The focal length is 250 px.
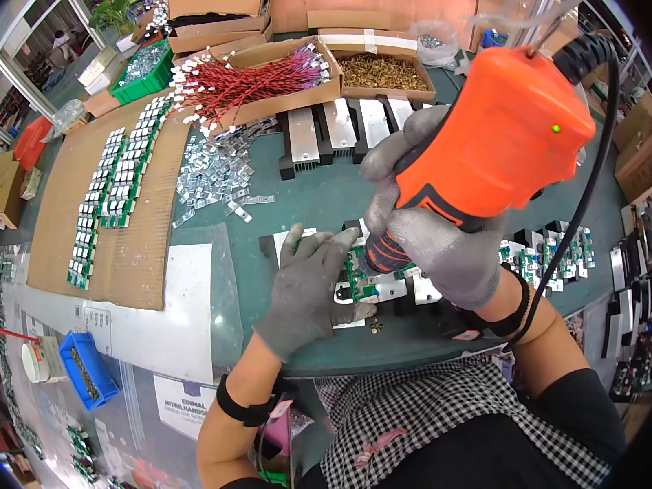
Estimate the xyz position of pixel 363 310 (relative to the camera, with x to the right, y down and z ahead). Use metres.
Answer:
(0.044, 0.076, 0.283)

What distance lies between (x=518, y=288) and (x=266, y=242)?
0.303m

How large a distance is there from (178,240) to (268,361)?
0.265 m

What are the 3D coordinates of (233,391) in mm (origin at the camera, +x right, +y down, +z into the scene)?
(-99, 164, 228)

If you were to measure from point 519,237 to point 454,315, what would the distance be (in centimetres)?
27.2

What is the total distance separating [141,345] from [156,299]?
9.1cm

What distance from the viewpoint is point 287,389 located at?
0.288m

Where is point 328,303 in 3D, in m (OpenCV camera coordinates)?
(0.003, 0.063, 0.265)

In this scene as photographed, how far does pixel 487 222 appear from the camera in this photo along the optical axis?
11.0 centimetres

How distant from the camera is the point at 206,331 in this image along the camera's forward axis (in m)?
0.329

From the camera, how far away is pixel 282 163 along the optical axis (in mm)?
365

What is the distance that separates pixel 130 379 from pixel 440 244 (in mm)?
505

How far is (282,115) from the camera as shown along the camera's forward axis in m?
0.389

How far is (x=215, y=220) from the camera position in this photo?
376 millimetres

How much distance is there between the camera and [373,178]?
5.13 inches

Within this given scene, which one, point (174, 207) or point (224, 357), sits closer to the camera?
point (224, 357)

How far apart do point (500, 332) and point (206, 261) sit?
403 mm

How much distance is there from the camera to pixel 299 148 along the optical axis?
0.374 meters

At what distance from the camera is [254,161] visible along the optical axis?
15.85 inches
